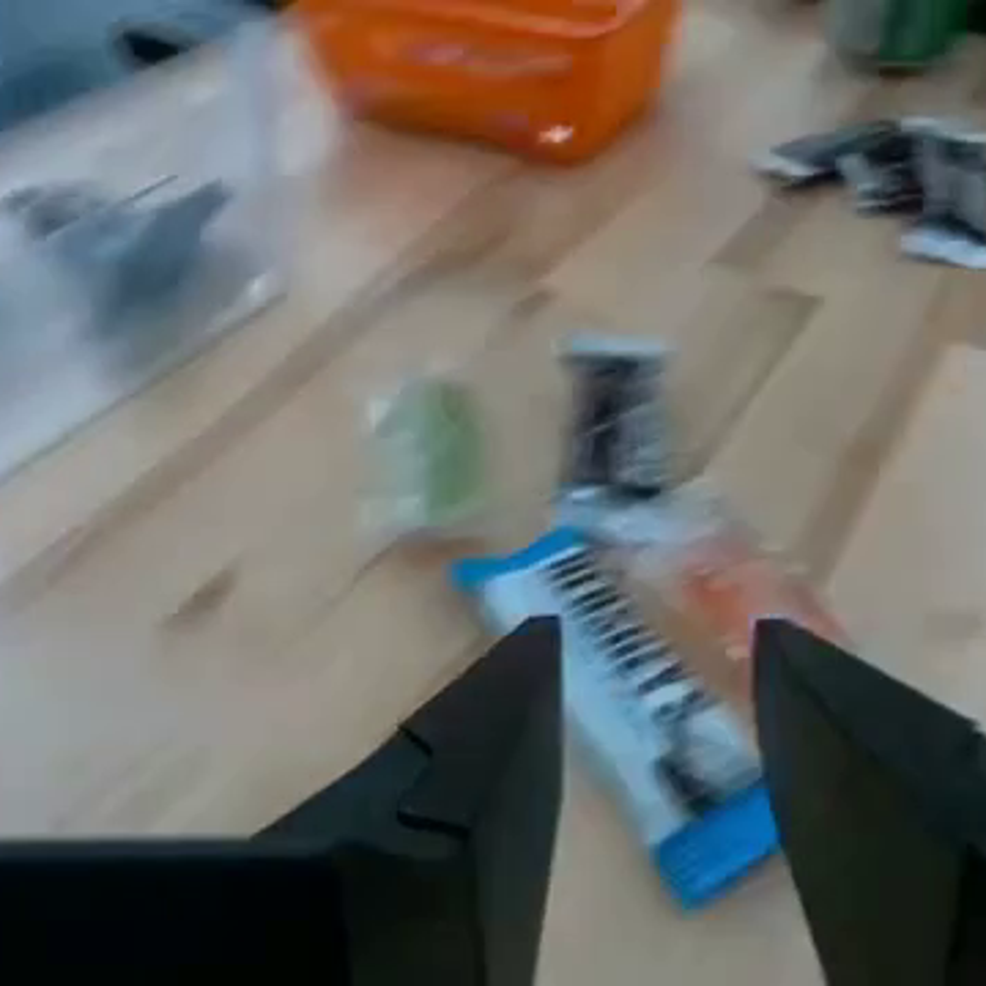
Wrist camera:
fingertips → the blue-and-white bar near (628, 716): 7.6 cm
